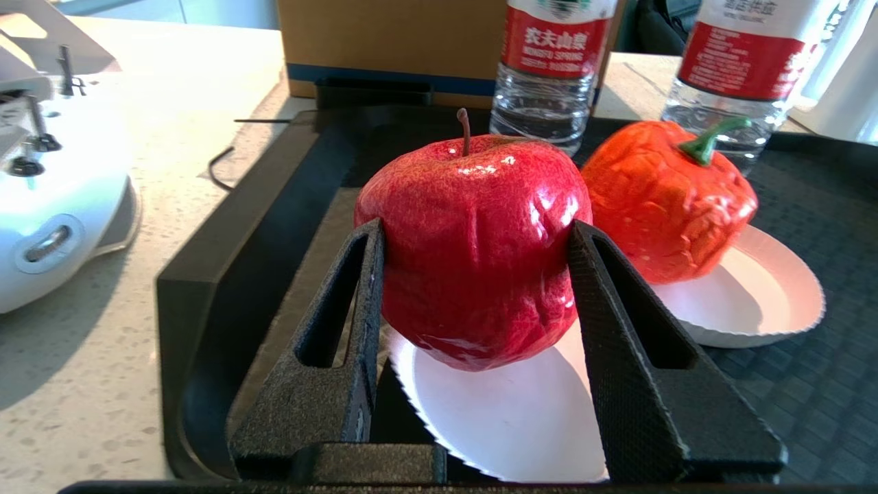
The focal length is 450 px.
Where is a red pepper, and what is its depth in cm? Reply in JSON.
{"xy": [672, 194], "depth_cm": 17.9}
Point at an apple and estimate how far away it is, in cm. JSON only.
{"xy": [477, 200], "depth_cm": 9.8}
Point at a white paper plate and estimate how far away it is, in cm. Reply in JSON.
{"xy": [754, 304], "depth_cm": 20.8}
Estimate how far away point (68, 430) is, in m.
0.15
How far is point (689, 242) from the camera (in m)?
0.18
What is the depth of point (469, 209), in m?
0.10
